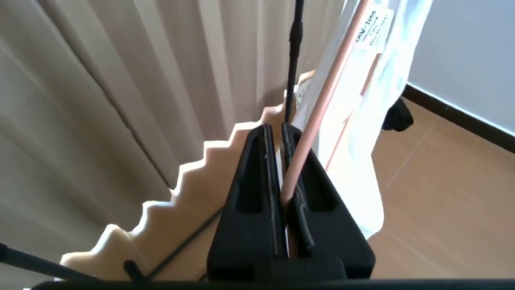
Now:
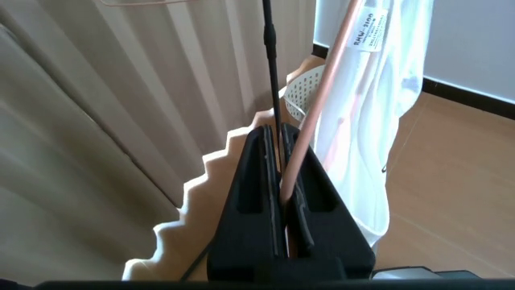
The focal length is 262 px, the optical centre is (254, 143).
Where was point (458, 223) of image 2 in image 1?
[444, 248]
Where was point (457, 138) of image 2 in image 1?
[457, 165]
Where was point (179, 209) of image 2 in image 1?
[171, 190]
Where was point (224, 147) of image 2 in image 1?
[227, 139]
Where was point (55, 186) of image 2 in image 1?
[53, 149]
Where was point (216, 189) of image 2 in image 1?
[211, 177]
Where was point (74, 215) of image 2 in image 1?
[67, 181]
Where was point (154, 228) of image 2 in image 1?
[144, 203]
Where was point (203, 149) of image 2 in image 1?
[207, 135]
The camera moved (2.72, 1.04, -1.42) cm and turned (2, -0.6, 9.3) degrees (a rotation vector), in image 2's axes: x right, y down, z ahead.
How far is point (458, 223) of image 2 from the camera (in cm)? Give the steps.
In image 1: (444, 248)
Lens distortion: small
Corrected for the turn = (444, 248) rotated by (-2, 0.6, -9.3) degrees = (466, 226)
Disparity in x = 466 - 458 = 8 px, too small to triangulate
Depth ≈ 118.7 cm
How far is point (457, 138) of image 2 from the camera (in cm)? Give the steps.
In image 1: (457, 165)
Lens distortion: small
Corrected for the turn = (457, 165) rotated by (-2, 0.6, -9.3) degrees = (463, 141)
Disparity in x = 463 - 457 = 6 px, too small to triangulate
Depth ≈ 145.7 cm
